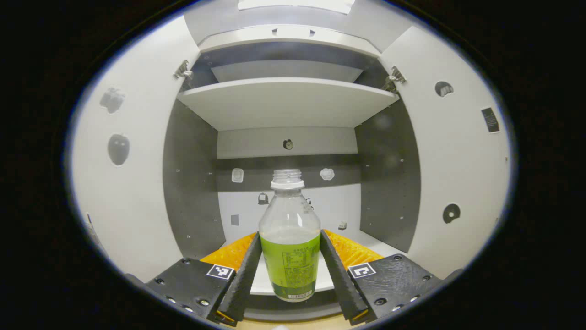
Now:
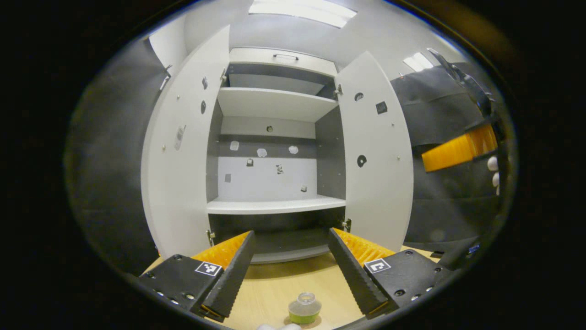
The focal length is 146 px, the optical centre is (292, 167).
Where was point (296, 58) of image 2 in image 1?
[311, 32]
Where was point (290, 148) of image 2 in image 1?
[322, 173]
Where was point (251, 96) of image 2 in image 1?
[241, 95]
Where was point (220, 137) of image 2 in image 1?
[217, 164]
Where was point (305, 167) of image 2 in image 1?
[345, 198]
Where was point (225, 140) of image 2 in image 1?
[225, 169]
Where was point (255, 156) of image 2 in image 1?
[270, 189]
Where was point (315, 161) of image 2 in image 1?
[359, 187]
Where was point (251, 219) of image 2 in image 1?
hidden
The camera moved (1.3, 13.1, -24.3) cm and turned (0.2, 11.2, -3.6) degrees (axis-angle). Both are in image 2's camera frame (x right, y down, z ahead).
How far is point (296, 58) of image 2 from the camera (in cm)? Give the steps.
Match in image 1: (311, 32)
Lens distortion: too large to triangulate
Depth ~ 46.0 cm
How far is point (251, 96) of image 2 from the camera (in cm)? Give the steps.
Match in image 1: (241, 95)
Lens distortion: too large to triangulate
Depth ~ 47.1 cm
